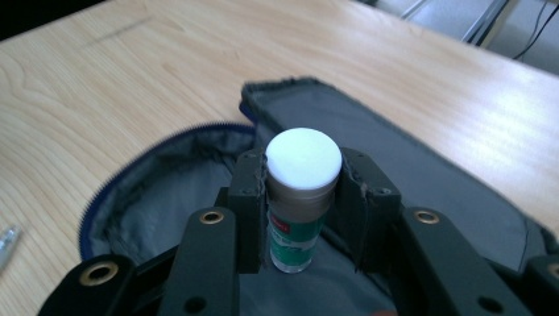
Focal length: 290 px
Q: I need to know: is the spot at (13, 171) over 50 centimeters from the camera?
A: no
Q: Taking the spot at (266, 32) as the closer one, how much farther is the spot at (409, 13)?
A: 123.0 centimeters
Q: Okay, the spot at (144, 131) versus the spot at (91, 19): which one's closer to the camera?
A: the spot at (144, 131)
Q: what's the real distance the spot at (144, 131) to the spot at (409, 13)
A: 173.5 centimeters
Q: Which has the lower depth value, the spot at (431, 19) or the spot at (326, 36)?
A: the spot at (326, 36)
